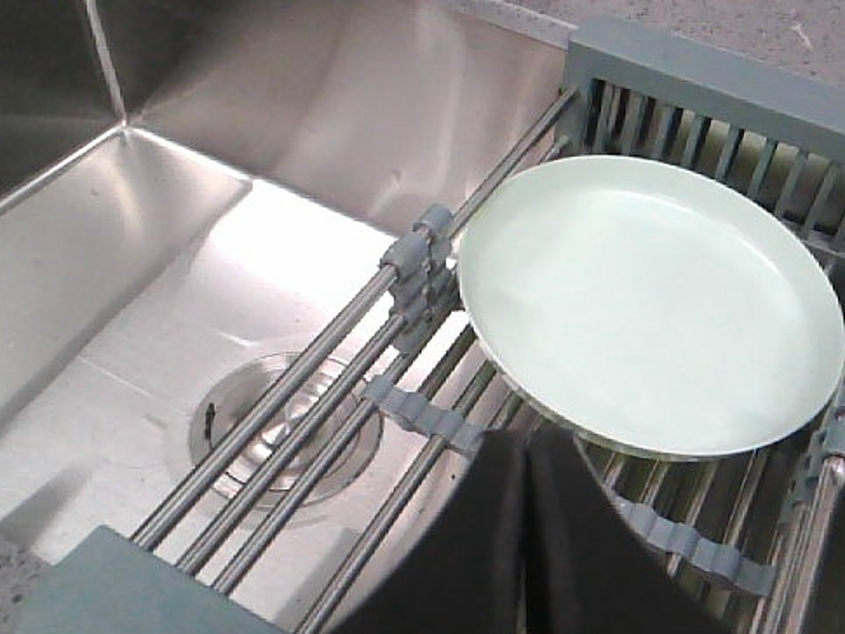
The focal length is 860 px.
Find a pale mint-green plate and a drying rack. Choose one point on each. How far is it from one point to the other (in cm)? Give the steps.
Pale mint-green plate: at (652, 303), depth ≈ 38.6 cm
Drying rack: at (324, 411), depth ≈ 30.8 cm
Offset across the image ≈ 13.3 cm
Depth offset = 38.6 - 30.8 = 7.8 cm
Distance = √(offset across the image² + depth offset²) = √(13.3² + 7.8²) = 15.4 cm
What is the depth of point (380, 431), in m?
0.542
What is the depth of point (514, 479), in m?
0.099
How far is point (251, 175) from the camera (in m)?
0.653
